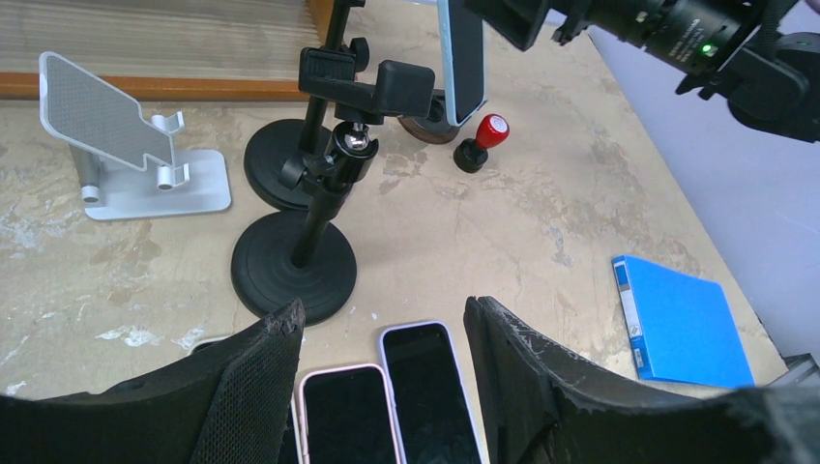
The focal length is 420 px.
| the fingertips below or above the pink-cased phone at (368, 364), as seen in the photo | above |
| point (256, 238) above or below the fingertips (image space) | above |
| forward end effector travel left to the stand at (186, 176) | 170 mm |
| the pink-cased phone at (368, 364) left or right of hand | left |
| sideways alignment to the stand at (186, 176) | left: 171 mm |
